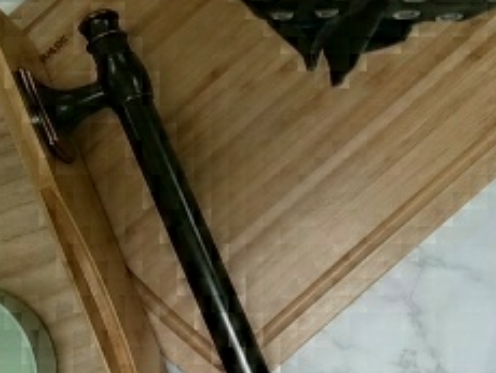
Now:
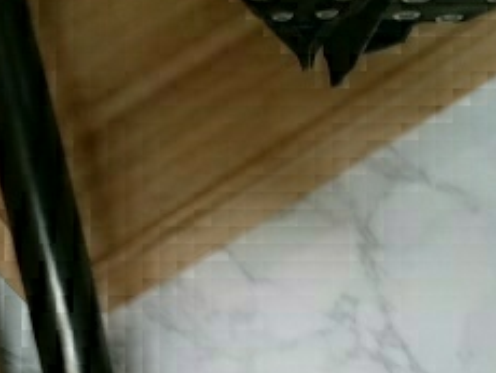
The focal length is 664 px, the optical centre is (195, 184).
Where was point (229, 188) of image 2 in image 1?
[318, 290]
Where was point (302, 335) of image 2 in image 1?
out of view
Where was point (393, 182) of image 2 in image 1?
[423, 269]
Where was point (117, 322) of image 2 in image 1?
out of view
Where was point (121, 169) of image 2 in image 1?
[246, 288]
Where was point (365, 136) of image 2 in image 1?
[400, 243]
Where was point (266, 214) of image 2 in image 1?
[345, 303]
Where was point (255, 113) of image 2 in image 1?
[327, 238]
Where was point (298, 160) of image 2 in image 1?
[360, 265]
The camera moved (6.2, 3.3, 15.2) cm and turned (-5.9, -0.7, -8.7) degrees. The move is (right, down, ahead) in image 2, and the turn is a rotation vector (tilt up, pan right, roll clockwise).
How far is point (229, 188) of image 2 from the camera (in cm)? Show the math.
Same point in image 1: (318, 290)
Lens distortion: small
Without the rotation = (318, 290) rotated by (5.9, 0.7, 8.7) degrees = (313, 239)
Parallax in x = 313 − 229 = 84 px
Pixels from centre = 313 − 195 = 118 px
Depth = (focal length × move right − pixels from centre × move ahead) / parallax = (664 × 6.2 − 118 × 15.2) / 84 = (4116.8 − 1793.6) / 84 = 2323.2 / 84 = 27.7 cm
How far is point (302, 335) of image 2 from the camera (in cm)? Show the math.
Same point in image 1: out of view, so can't triangulate
Depth ≈ 28.2 cm
